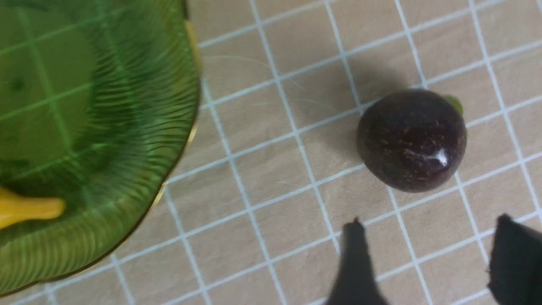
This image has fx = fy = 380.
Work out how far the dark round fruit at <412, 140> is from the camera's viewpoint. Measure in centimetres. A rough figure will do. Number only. 23
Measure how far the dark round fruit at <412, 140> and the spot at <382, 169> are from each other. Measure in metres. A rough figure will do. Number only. 0.03
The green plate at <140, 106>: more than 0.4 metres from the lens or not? no
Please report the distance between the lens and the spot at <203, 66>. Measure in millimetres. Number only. 285
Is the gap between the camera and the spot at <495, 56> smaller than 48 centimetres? yes
